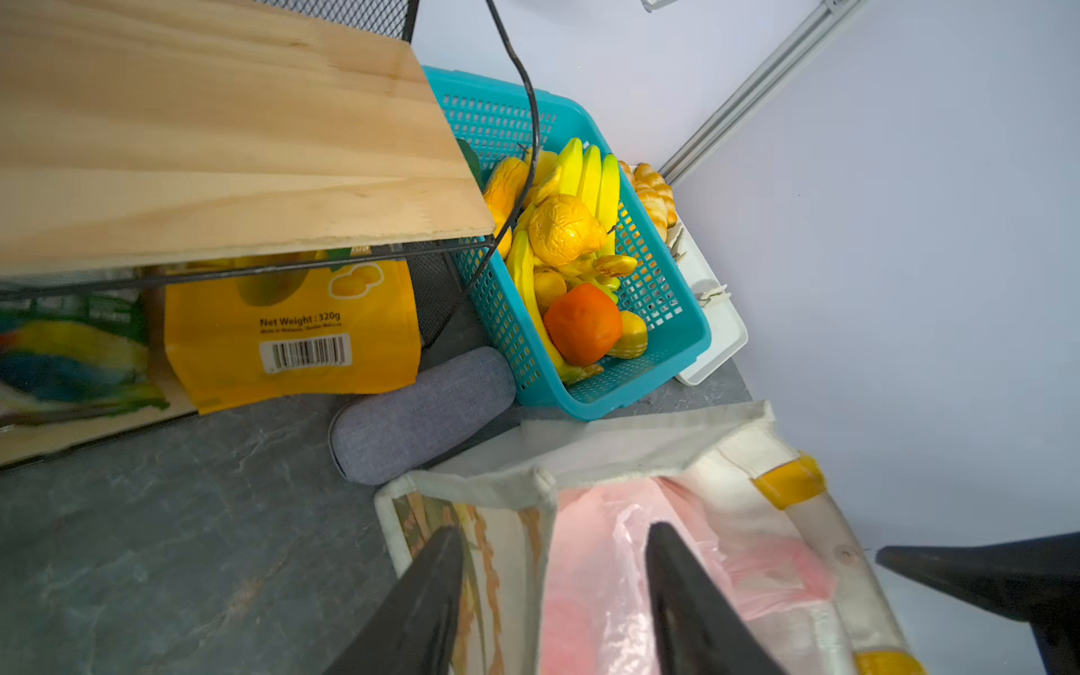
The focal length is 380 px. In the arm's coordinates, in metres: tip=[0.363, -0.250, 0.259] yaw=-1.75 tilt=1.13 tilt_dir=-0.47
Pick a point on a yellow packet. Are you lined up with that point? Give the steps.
Yellow packet: at (309, 331)
Where the gripper would land, going straight down: (359, 585)
Gap right in the image ≈ -0.075 m
Gap up in the image ≈ 0.122 m
Image right, in the arm's axes = (cos(yaw), sin(yaw)) = (cos(-1.75), sin(-1.75)) = (-0.178, -0.984)
Image up, in the arm's axes = (-sin(yaw), cos(yaw)) = (0.984, -0.178)
Move = gap right · image right + gap up · image up = -0.075 · (-0.178, -0.984) + 0.122 · (0.984, -0.178) = (0.133, 0.052) m
New position = tip + move = (0.363, -0.250) + (0.133, 0.052) = (0.496, -0.198) m
Length of the move = √(0.133² + 0.052²) = 0.143 m
Lined up (within 0.02 m)? 0.143 ≥ 0.02, so no
